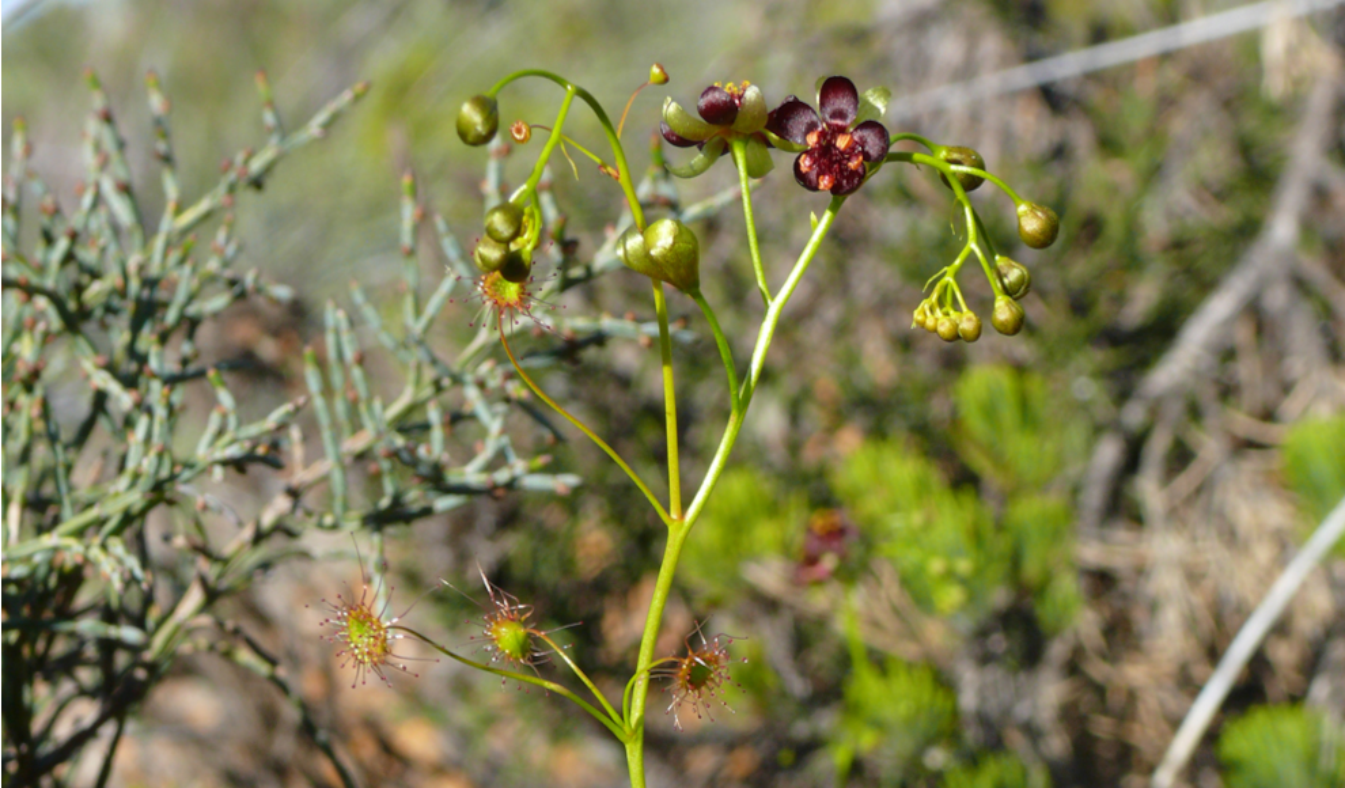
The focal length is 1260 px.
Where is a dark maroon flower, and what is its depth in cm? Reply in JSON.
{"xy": [830, 137], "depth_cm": 11.5}
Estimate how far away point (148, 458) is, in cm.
15.6
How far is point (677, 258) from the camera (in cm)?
10.5
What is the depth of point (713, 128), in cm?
11.4
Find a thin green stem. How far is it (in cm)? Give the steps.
Pixel: (762, 356)
Endpoints: (689, 522), (838, 196)
Size in the image = √((838 − 689)² + (522 − 196)²) = 358 px
True size ≈ 3.1 cm
Depth = focal length × true size ÷ size in the image = 1260 × 3.1 ÷ 358 = 10.9 cm
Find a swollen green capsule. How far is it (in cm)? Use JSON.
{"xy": [665, 254], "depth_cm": 10.6}
